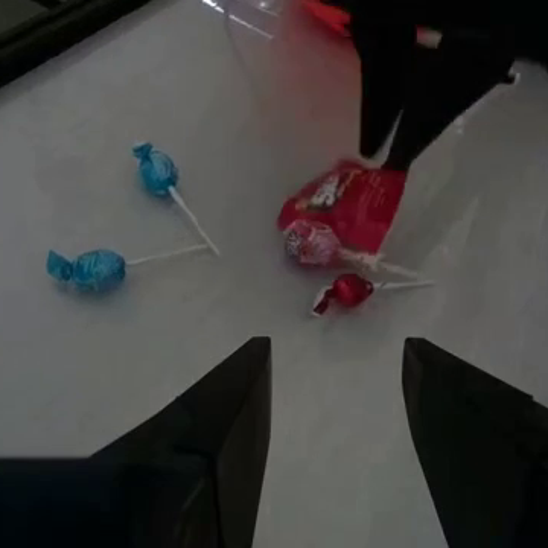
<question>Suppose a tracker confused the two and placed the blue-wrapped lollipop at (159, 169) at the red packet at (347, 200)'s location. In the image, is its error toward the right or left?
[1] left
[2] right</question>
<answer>[2]</answer>
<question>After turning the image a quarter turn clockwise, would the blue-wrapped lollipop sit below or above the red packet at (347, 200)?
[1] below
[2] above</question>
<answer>[2]</answer>
